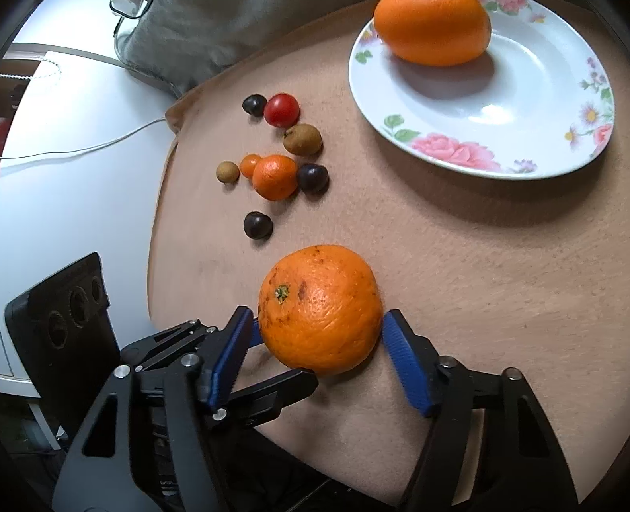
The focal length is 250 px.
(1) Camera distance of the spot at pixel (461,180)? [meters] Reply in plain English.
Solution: The camera depth at the spot at pixel (461,180) is 0.115 m.
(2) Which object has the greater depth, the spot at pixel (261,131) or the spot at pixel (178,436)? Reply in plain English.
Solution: When the spot at pixel (261,131) and the spot at pixel (178,436) are compared by camera distance, the farther is the spot at pixel (261,131).
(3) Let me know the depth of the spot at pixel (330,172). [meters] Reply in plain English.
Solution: Along the camera's viewing axis, the spot at pixel (330,172) is 0.172 m out.
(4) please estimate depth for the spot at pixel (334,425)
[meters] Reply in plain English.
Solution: From the lens, the spot at pixel (334,425) is about 0.148 m away.
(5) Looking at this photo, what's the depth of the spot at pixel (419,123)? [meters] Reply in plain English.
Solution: In this image, the depth of the spot at pixel (419,123) is roughly 0.115 m.
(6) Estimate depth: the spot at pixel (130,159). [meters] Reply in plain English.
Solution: The camera sees the spot at pixel (130,159) at a depth of 0.327 m.
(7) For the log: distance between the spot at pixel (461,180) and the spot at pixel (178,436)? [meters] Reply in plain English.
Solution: In the real scene, the spot at pixel (461,180) and the spot at pixel (178,436) are separated by 0.163 m, point to point.
